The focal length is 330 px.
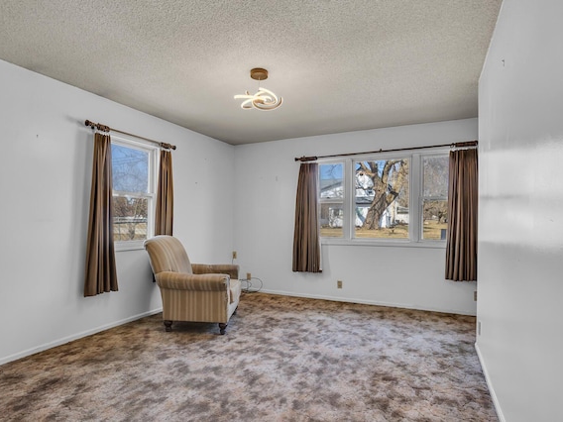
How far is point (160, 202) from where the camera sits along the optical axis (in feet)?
14.1

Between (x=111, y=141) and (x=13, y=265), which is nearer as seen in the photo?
(x=13, y=265)

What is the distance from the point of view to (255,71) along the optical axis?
117 inches

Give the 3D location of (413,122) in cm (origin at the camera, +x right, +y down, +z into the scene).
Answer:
(182, -122, 450)

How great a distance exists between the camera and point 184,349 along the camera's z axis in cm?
318

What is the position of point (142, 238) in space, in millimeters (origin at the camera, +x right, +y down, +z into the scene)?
(-1769, 347, 4277)

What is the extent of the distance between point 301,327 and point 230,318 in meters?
0.91

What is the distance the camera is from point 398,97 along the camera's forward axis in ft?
11.8

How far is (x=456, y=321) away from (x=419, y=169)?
6.63 feet

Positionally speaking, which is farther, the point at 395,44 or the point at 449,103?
the point at 449,103

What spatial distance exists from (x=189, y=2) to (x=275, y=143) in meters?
3.58

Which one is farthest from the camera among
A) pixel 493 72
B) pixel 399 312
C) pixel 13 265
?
pixel 399 312

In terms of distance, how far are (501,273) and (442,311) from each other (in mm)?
2689

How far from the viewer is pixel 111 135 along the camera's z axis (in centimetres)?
382

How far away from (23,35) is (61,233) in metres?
1.74

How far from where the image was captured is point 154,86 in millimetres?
3392

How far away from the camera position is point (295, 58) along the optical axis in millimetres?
2752

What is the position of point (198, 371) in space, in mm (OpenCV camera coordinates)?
(-666, 1300, 2699)

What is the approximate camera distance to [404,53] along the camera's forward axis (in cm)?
266

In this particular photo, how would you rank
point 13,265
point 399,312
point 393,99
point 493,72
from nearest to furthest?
point 493,72 → point 13,265 → point 393,99 → point 399,312

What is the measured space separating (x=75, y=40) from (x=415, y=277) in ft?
14.8

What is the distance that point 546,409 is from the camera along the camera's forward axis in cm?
114

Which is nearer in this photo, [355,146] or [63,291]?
[63,291]
